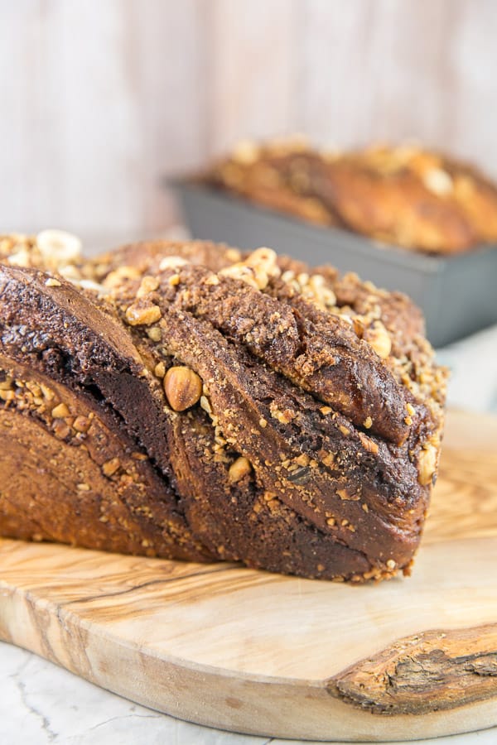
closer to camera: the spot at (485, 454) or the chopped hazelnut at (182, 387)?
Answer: The chopped hazelnut at (182, 387) is closer to the camera.
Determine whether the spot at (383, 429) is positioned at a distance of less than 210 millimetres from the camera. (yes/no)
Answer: no
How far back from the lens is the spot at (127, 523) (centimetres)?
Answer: It's 41 centimetres away.
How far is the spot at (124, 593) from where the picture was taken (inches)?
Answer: Approximately 16 inches.
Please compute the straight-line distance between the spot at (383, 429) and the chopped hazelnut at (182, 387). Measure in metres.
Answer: Looks like 0.06 metres.
